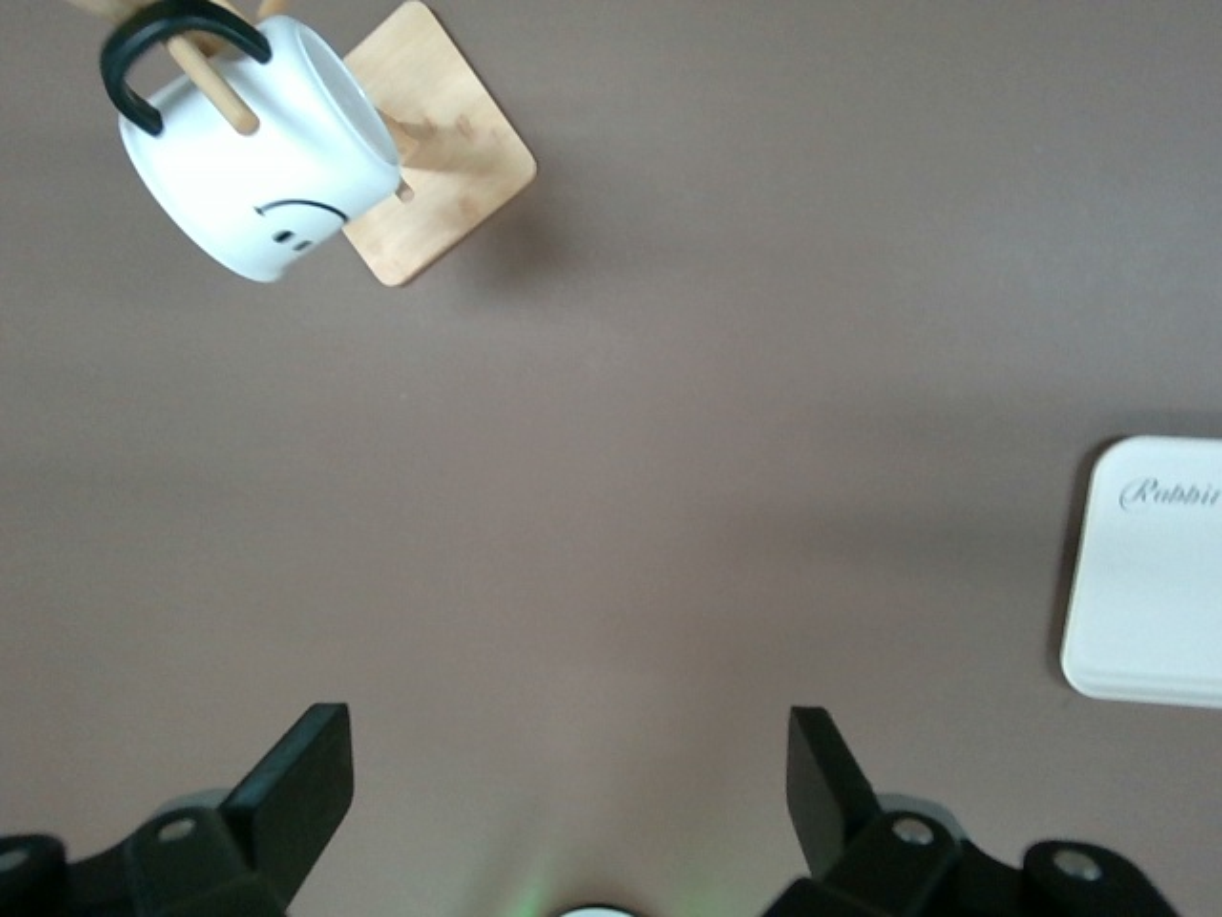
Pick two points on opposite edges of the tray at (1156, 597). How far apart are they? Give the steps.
Real size ~ 22.5 cm
Edges: (1139, 436), (1139, 702)
Apparent size = 702 - 436 = 266 px
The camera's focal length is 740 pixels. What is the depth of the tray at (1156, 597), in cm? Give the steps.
Depth = focal length * real size / apparent size = 740 * 22.5 / 266 = 62.6 cm
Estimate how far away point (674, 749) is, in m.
0.674
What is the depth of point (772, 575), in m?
0.633
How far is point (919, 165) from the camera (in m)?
0.558
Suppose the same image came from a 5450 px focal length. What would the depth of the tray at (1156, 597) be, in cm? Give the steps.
Depth = focal length * real size / apparent size = 5450 * 22.5 / 266 = 461.0 cm
